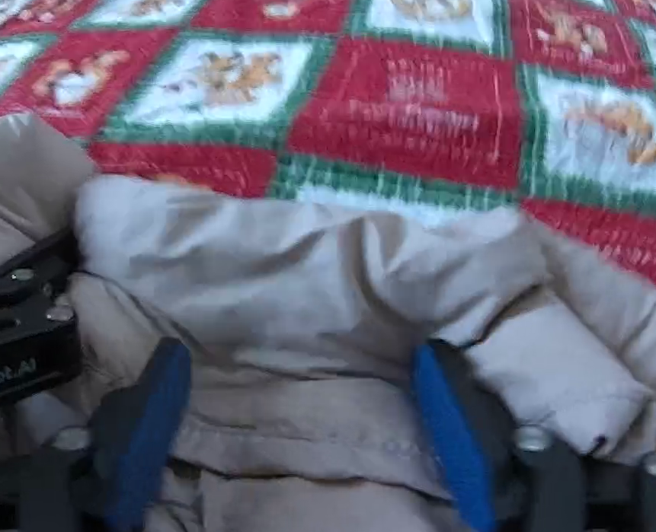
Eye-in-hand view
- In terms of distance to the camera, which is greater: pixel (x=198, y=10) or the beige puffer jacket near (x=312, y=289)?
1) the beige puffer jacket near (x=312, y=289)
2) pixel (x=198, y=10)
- 2) pixel (x=198, y=10)
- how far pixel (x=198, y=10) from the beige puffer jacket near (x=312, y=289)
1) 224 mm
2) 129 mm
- 1) 224 mm
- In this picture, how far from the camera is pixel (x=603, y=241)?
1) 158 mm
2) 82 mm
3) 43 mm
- 1) 158 mm
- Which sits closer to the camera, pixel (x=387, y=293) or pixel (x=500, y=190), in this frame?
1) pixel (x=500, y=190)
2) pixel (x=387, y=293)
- 2) pixel (x=387, y=293)
